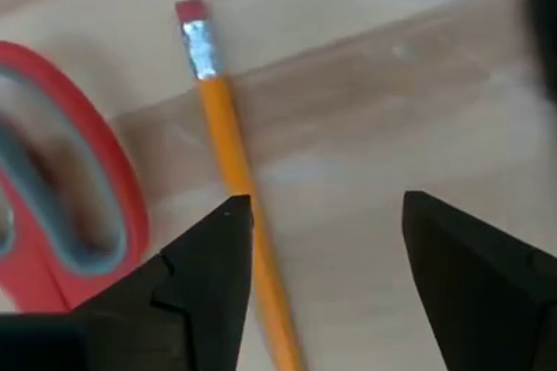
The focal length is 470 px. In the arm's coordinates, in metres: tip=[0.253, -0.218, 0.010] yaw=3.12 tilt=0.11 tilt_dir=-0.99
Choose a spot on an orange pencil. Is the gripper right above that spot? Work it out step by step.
Orange pencil: pixel (234, 156)
Where the gripper would land: (323, 182)
Gap right in the picture ≈ -0.024 m
Gap up in the picture ≈ 0.007 m
Picture right, in the arm's axes = (cos(yaw), sin(yaw)) = (cos(3.12), sin(3.12)) = (-1.000, 0.022)
Picture up, in the arm's axes = (-sin(yaw), cos(yaw)) = (-0.022, -1.000)
Move = gap right × picture right + gap up × picture up = -0.024 × (-1.000, 0.022) + 0.007 × (-0.022, -1.000) = (0.024, -0.008) m
Target = tip + move = (0.253, -0.218) + (0.024, -0.008) = (0.277, -0.226) m
Length of the move = √(0.024² + (-0.008)²) = 0.025 m
Lined up (within 0.02 m)? 0.025 ≥ 0.02, so no
